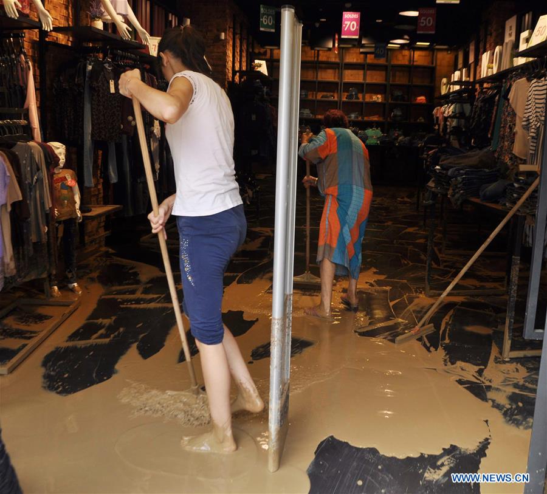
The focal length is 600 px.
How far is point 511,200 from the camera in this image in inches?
168

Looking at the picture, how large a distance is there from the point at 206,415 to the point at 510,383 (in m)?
1.77

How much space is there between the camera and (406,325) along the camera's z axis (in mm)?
4418

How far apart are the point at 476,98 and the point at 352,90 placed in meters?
6.04

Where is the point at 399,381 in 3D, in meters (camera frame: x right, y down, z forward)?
(0.71, 0.76, 3.40)

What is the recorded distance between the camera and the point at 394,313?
15.5ft

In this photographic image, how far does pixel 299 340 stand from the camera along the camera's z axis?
159 inches

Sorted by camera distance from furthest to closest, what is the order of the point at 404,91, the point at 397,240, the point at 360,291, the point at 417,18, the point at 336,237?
the point at 404,91 → the point at 417,18 → the point at 397,240 → the point at 360,291 → the point at 336,237

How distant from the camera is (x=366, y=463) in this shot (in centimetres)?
253

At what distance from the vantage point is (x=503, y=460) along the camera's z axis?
8.47ft

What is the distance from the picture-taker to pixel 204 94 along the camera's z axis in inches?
92.8

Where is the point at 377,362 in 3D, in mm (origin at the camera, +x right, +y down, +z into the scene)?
(638, 706, 3684)

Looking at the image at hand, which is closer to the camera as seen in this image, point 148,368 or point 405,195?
point 148,368

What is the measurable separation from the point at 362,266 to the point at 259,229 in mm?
2222

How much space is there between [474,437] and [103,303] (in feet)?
9.89

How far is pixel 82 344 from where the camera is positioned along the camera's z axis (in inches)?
151

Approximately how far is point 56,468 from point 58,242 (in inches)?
128

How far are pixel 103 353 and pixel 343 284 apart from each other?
2.57m

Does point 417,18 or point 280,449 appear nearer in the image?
point 280,449

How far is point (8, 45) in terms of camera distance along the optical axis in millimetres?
4598

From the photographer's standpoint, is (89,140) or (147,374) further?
(89,140)

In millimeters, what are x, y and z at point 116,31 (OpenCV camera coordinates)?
(-1778, -2451, 6840)

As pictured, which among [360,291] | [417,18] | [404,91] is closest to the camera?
[360,291]
